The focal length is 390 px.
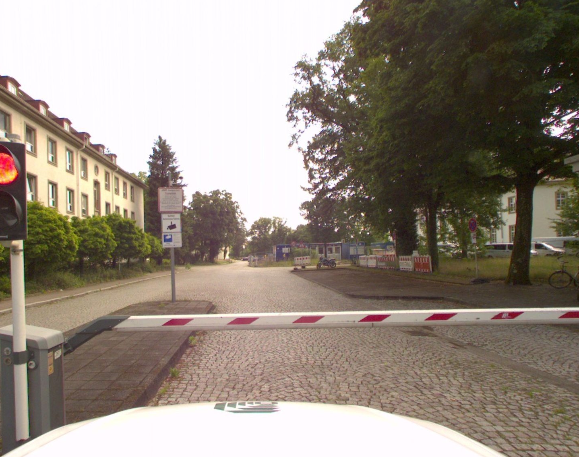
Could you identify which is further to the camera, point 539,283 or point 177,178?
point 177,178

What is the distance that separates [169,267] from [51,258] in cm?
3255

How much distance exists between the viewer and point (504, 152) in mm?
14115

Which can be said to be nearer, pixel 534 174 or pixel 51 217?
pixel 534 174

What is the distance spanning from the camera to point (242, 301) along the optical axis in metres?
13.5

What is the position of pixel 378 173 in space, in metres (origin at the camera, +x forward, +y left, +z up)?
(17.83, -3.74, 2.30)

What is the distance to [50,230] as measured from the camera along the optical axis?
1777 centimetres

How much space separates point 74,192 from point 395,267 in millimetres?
27676

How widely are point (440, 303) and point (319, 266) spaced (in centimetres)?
3045

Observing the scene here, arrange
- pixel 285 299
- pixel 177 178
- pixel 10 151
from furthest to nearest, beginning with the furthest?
pixel 177 178 → pixel 285 299 → pixel 10 151

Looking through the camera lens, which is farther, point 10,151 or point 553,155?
point 553,155

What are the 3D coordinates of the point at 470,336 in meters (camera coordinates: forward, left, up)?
(8.06, -3.49, -2.12)

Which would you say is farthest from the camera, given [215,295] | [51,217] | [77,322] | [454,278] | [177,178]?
[177,178]

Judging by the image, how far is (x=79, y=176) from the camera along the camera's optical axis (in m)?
33.9

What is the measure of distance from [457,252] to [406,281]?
25.3 meters

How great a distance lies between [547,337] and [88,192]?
3727 centimetres

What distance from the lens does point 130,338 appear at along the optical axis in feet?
20.7

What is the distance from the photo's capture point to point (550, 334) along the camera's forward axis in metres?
7.88

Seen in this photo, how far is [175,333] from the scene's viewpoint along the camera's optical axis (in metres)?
6.74

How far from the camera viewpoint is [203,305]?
10878 mm

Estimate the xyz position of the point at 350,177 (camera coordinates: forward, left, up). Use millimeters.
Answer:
(29257, -4182, 3545)

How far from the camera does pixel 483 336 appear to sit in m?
8.02

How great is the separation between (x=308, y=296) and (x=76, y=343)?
1343 cm
